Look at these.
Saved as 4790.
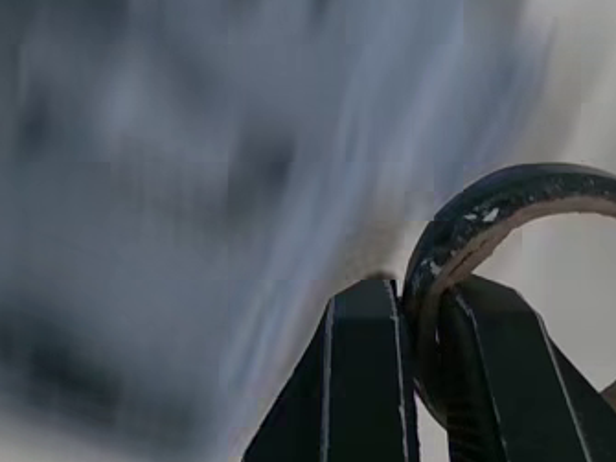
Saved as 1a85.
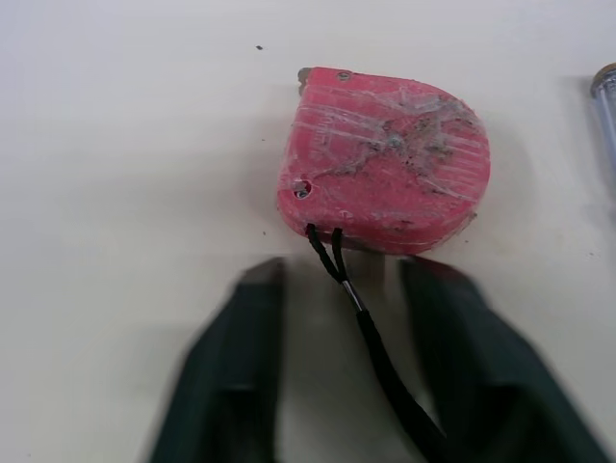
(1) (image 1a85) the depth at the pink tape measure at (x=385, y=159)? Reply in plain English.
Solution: Maybe 101 mm.
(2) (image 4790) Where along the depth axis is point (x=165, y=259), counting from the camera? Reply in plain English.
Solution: It's 160 mm away.
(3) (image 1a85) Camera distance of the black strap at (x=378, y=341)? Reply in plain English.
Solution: It's about 93 mm away.
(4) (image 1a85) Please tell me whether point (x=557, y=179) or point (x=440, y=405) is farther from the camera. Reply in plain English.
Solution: Point (x=557, y=179) lies farther out.
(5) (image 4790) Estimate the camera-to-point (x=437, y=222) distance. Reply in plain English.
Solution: 85 mm or so.
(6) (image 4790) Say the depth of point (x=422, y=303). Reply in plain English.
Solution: Looks like 84 mm.
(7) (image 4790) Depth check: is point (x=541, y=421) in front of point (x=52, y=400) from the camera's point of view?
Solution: Yes.
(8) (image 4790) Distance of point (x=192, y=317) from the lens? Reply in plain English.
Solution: Approximately 164 mm.
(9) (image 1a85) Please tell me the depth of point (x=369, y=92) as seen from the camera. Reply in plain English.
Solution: 109 mm from the camera.
